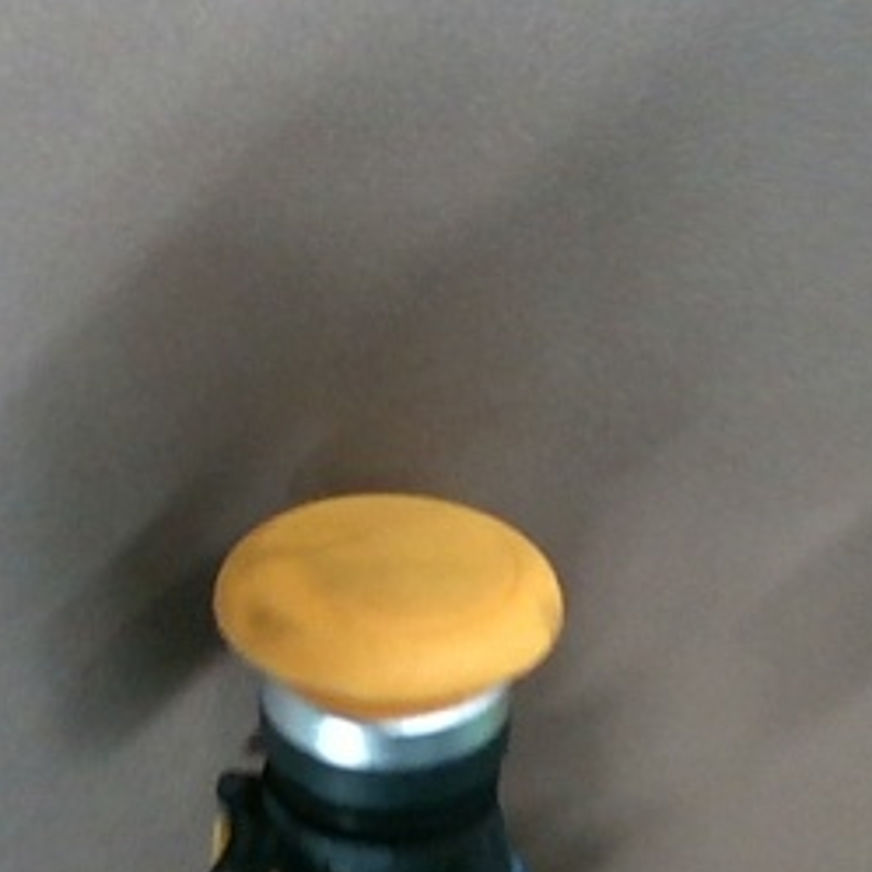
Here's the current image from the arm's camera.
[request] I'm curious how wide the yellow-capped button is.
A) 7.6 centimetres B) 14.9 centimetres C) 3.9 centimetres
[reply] C
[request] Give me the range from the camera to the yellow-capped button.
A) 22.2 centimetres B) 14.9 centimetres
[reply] B
